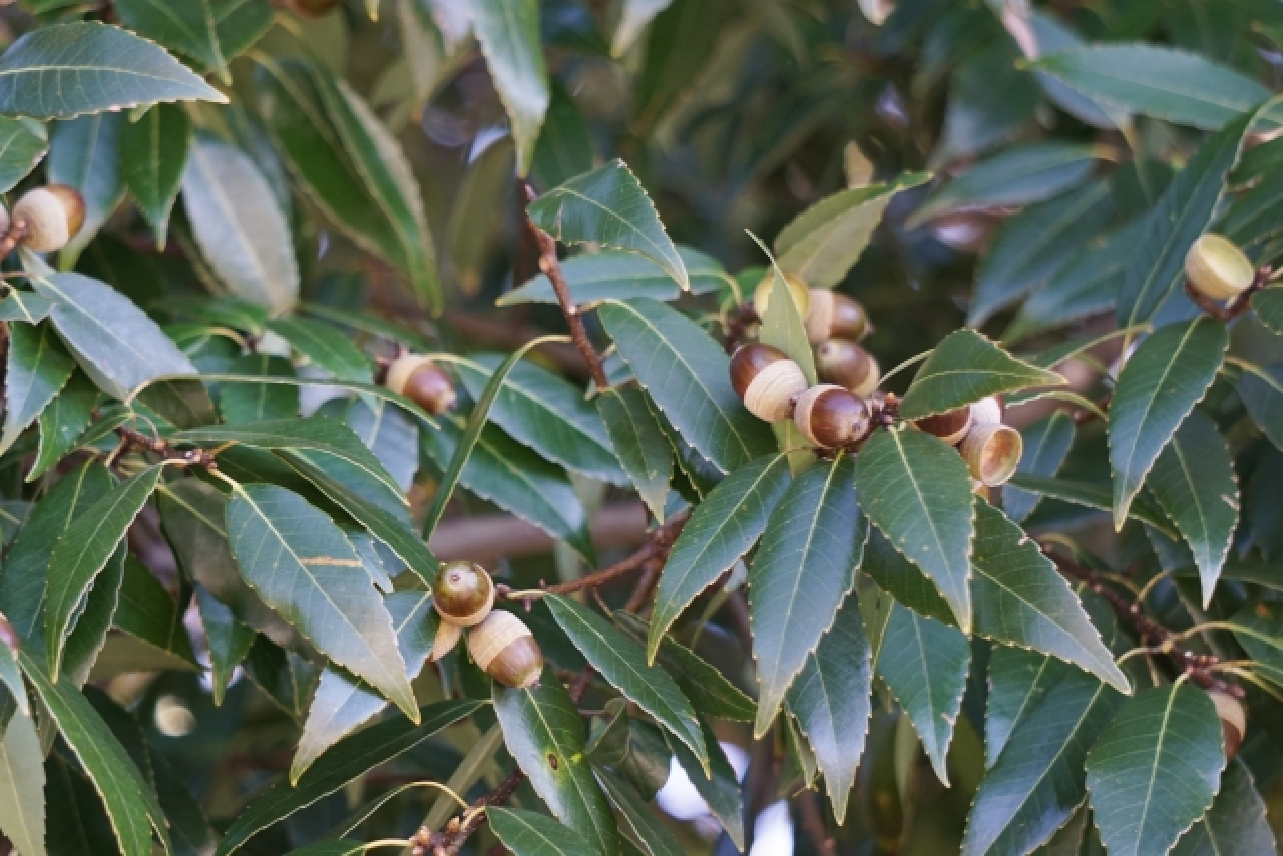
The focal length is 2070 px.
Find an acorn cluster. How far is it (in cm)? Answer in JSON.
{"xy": [484, 626], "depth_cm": 46.4}
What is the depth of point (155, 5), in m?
0.57
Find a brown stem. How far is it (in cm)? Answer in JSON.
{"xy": [564, 297], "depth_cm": 50.8}
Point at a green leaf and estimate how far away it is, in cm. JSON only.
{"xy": [802, 576], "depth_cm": 43.9}
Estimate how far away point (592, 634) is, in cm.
46.7
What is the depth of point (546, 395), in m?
0.56
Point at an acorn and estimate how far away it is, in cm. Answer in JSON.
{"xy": [506, 650], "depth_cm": 46.0}
